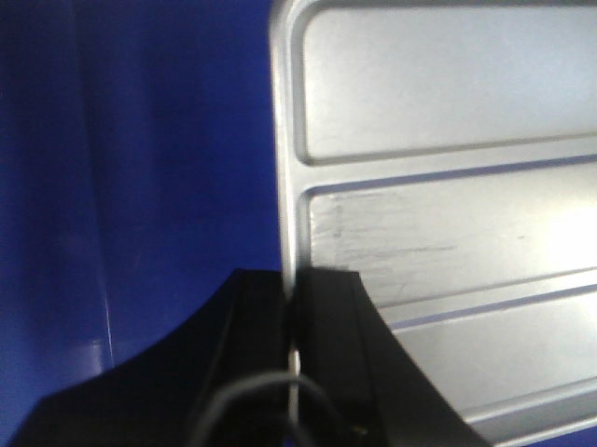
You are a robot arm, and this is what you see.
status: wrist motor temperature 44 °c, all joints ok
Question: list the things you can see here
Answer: a pale grey panelled object, a dark blue surface, dark gripper parts

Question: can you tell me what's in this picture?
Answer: a close-up of a pale grey panelled object with raised edges against a dark blue surface, with dark gripper parts at the bottom.

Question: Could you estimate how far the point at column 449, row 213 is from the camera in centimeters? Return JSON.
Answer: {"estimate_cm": 14.2}

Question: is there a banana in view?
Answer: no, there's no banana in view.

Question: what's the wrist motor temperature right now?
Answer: 44 °c

